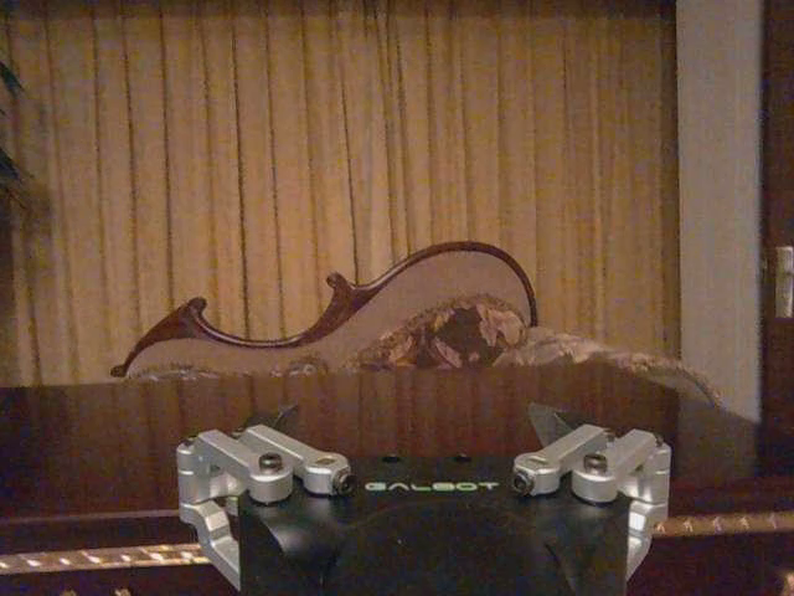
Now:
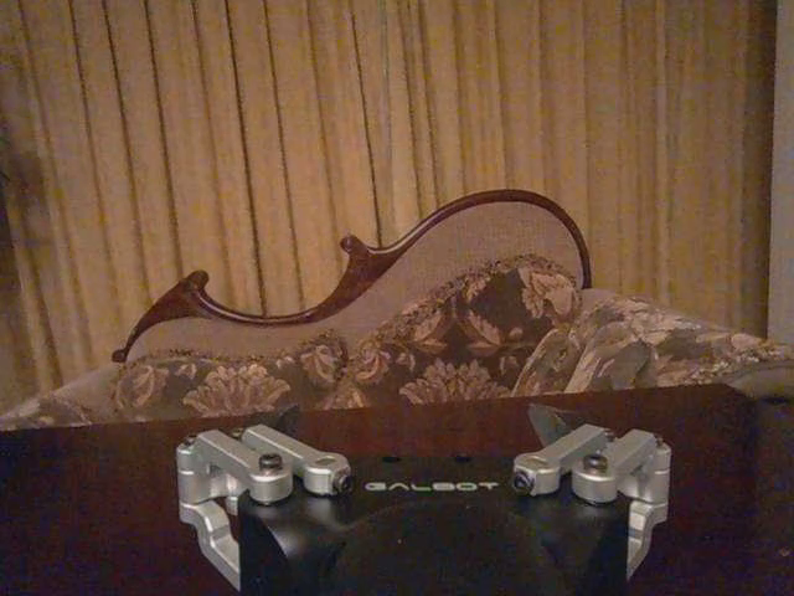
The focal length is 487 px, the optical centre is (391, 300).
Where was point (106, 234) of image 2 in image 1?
[104, 263]
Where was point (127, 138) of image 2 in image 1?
[134, 179]
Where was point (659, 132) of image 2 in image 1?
[594, 202]
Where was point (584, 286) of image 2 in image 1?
[532, 323]
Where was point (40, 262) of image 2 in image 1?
[37, 286]
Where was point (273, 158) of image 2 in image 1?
[266, 204]
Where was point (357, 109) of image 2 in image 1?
[343, 168]
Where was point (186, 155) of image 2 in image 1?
[187, 197]
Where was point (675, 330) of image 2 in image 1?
[595, 352]
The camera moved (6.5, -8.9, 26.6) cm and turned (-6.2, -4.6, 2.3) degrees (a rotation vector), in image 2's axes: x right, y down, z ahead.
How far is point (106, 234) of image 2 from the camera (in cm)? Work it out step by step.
In image 1: (104, 263)
Lens distortion: small
Without the rotation = (104, 263) rotated by (6.2, 4.6, -2.3) degrees = (149, 223)
Shift in x = 149 - 106 = 43 px
Pixels from centre = 149 - 391 = -242 px
Depth = (focal length * move right - pixels from centre * move ahead) / shift = (487 * 6.5 - (-242) * 26.6) / 43 = (3165.5 - (-6437.2)) / 43 = 9602.7 / 43 = 223.3 cm
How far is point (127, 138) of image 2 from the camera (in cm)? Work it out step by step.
In image 1: (134, 179)
Lens distortion: small
Without the rotation = (134, 179) rotated by (6.2, 4.6, -2.3) degrees = (169, 137)
Shift in x = 169 - 127 = 42 px
Pixels from centre = 169 - 391 = -222 px
Depth = (focal length * move right - pixels from centre * move ahead) / shift = (487 * 6.5 - (-222) * 26.6) / 42 = (3165.5 - (-5905.2)) / 42 = 9070.7 / 42 = 216.0 cm
